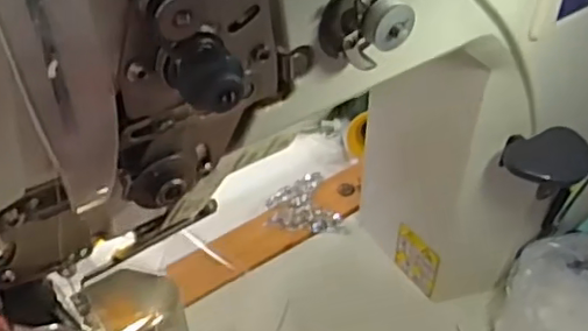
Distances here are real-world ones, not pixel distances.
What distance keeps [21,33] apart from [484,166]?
334 mm

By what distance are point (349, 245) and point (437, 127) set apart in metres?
0.180

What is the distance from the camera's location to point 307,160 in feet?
2.504

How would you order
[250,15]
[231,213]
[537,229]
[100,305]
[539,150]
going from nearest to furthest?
[250,15], [100,305], [539,150], [537,229], [231,213]

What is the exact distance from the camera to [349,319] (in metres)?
0.621

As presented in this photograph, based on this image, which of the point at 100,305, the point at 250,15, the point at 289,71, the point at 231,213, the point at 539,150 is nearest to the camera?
the point at 250,15

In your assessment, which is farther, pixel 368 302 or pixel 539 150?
pixel 368 302

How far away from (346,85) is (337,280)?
0.347 m

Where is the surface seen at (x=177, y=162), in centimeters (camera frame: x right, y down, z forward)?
(-4.5, -0.1, 28.0)

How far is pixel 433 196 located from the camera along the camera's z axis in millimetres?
517

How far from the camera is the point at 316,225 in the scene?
652 mm

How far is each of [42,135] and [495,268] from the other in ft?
1.380

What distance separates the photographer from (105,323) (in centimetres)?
38.6

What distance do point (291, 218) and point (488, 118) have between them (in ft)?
0.873

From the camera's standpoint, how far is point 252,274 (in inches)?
25.29

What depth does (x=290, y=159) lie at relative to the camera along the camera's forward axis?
2.498 ft

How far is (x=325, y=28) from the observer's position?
28.1cm

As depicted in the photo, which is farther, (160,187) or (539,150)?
(539,150)

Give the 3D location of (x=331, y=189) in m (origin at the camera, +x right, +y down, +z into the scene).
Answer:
(0.038, 0.024, 0.691)

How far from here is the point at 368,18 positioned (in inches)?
11.04

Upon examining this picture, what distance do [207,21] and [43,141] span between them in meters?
0.070

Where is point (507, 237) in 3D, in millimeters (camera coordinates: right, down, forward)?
(175, 59, 551)

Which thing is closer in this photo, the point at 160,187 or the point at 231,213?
the point at 160,187
